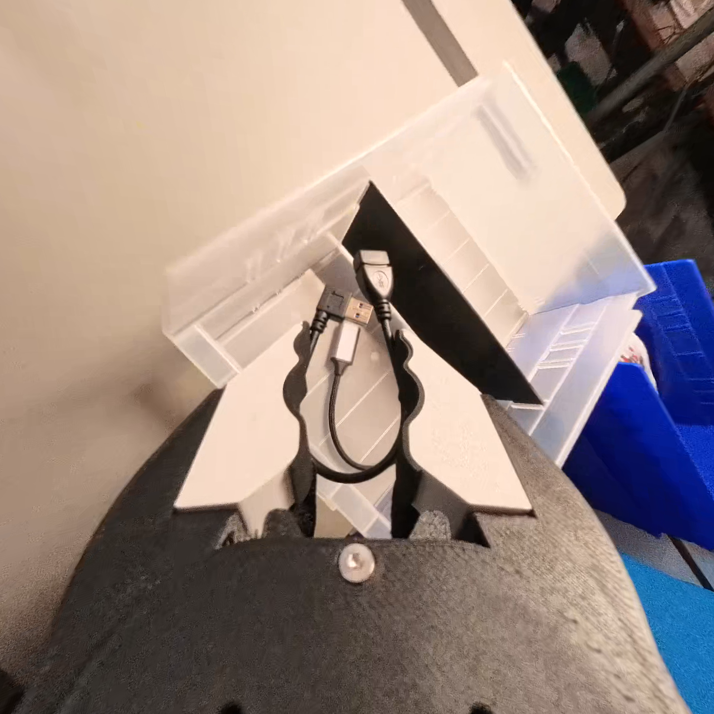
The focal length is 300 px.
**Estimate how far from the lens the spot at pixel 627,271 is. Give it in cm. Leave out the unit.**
24.8

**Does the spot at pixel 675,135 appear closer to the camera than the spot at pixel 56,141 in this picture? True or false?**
false

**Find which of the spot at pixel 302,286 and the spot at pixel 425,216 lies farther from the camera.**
spot at pixel 425,216

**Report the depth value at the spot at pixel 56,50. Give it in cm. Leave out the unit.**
20.3

